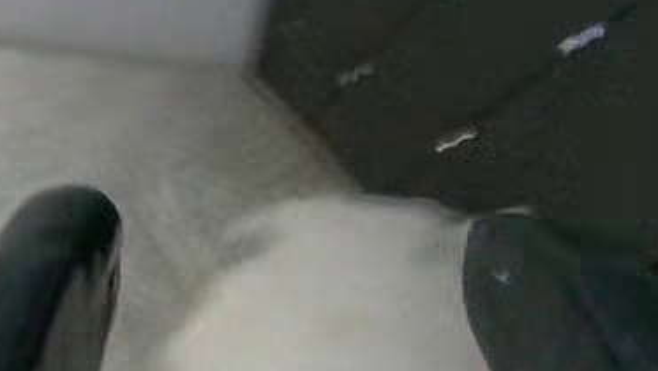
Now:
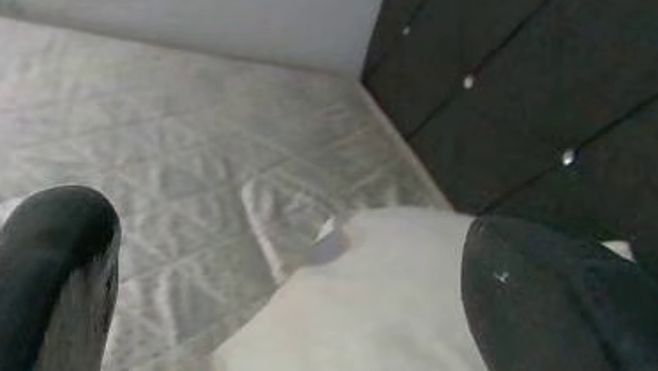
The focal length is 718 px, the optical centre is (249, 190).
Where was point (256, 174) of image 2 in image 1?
[165, 175]
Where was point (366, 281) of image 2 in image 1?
[304, 274]
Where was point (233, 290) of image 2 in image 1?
[162, 295]
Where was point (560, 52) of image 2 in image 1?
[442, 40]
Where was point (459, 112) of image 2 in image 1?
[350, 101]
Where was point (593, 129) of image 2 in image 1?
[483, 110]
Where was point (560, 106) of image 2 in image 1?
[446, 91]
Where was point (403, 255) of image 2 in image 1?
[332, 245]
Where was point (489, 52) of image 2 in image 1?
[374, 42]
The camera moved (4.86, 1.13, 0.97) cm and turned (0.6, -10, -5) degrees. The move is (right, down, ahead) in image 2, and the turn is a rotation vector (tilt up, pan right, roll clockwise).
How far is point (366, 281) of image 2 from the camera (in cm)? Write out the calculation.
In image 1: (304, 274)
Lens distortion: small
Without the rotation = (304, 274) rotated by (-0.6, 10, 5) degrees = (425, 294)
Shift in x = 425 − 366 = 59 px
Pixels from centre = 425 − 249 = 176 px
Depth = (focal length × move right − pixels from centre × move ahead) ÷ shift = (718 × 4.86 − 176 × 0.97) ÷ 59 = (3489.48 − 170.72) ÷ 59 = 3318.76 ÷ 59 = 56.3 cm
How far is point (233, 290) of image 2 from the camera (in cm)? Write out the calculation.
In image 1: (162, 295)
Lens distortion: small
Without the rotation = (162, 295) rotated by (-0.6, 10, 5) degrees = (278, 299)
Shift in x = 278 − 233 = 45 px
Pixels from centre = 278 − 249 = 29 px
Depth = (focal length × move right − pixels from centre × move ahead) ÷ shift = (718 × 4.86 − 29 × 0.97) ÷ 45 = (3489.48 − 28.13) ÷ 45 = 3461.35 ÷ 45 = 76.9 cm
